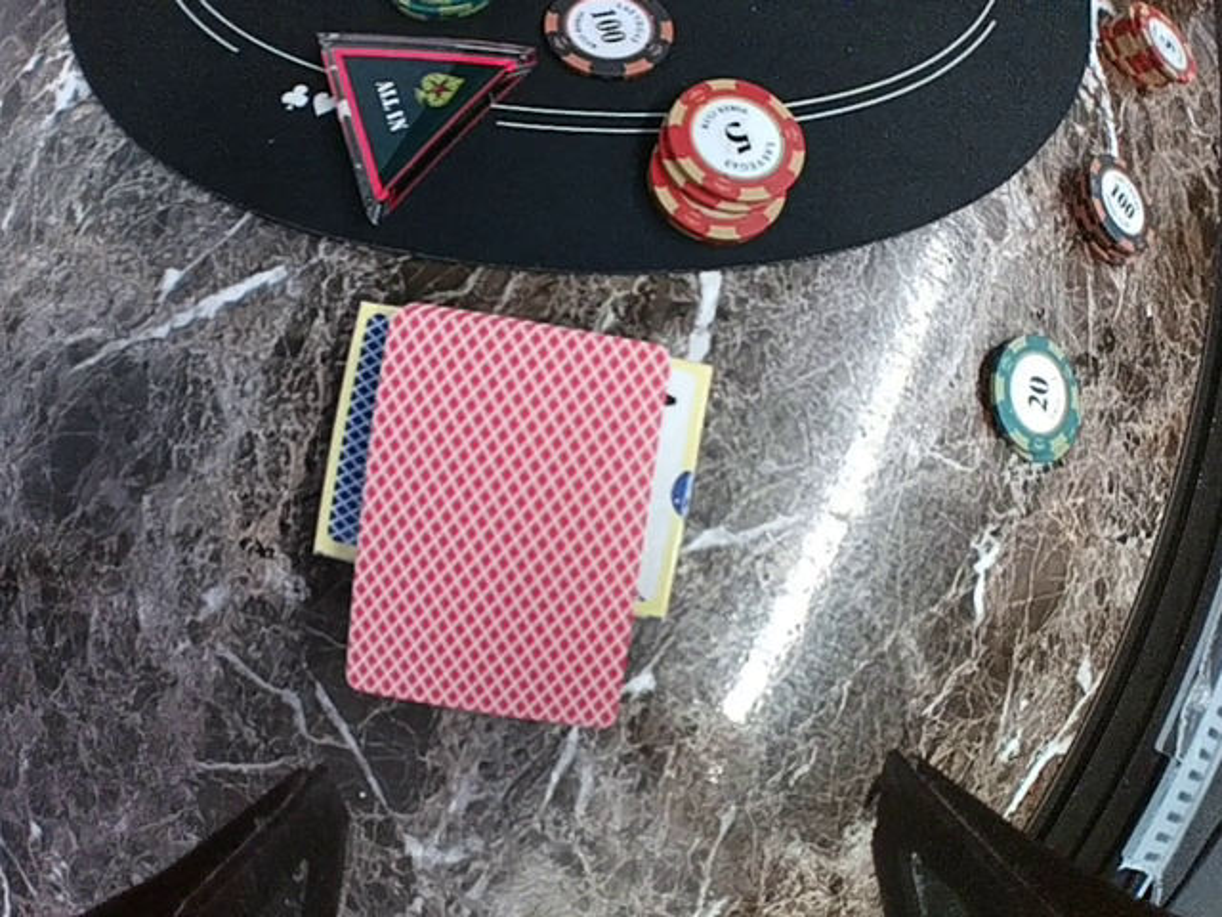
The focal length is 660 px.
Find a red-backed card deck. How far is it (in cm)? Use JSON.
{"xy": [516, 428], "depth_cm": 14.1}
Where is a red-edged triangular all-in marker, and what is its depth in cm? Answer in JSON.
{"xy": [409, 94], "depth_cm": 16.7}
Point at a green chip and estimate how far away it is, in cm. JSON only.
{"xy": [1037, 400], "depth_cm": 18.0}
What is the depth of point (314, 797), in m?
0.083
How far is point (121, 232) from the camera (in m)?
0.168
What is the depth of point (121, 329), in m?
0.168
